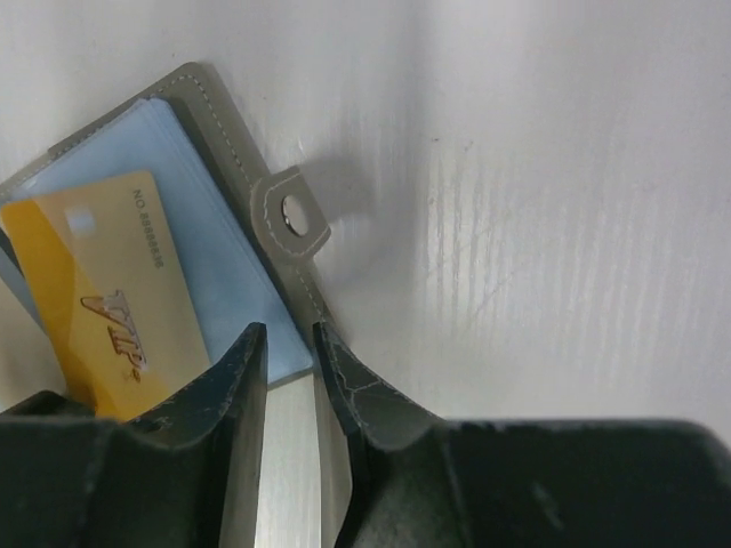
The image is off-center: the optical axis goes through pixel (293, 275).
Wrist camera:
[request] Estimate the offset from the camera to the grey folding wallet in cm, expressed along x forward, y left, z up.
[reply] (15.2, 2.9, 3.7)
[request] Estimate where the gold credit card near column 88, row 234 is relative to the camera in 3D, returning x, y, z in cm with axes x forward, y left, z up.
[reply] (16.0, 6.7, 1.3)
